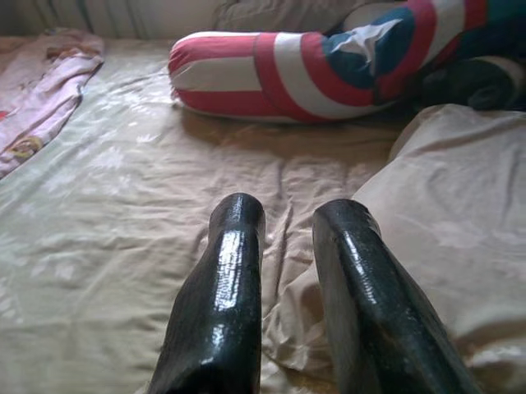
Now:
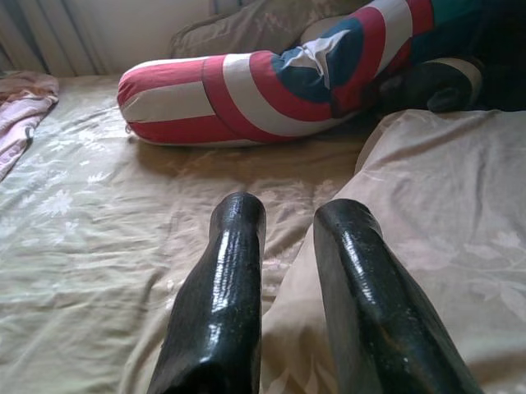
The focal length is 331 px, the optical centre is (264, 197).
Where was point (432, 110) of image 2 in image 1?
[472, 106]
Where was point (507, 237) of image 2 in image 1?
out of view
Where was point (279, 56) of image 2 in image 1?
[328, 39]
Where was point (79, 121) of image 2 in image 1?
[124, 84]
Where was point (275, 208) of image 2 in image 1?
[312, 184]
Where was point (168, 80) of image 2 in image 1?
[220, 52]
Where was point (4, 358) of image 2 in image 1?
[77, 284]
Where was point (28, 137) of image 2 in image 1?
[79, 94]
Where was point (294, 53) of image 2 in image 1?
[343, 38]
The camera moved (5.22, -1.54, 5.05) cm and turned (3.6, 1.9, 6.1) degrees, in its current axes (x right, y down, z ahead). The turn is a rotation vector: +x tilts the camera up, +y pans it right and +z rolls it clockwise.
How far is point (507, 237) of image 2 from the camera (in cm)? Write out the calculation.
Same point in image 1: out of view, so can't triangulate
Depth ≈ 35.4 cm
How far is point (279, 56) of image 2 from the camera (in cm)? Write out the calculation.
Same point in image 1: (328, 39)
Lens distortion: small
Corrected for the turn = (328, 39) rotated by (-3.6, -1.9, -6.1) degrees = (300, 59)
Shift in x = 300 − 279 = 21 px
Pixels from centre = 300 − 264 = 36 px
Depth = (focal length × move right − pixels from centre × move ahead) / shift = (331 × 5.22 − 36 × 5.05) / 21 = (1727.82 − 181.8) / 21 = 1546.02 / 21 = 73.6 cm
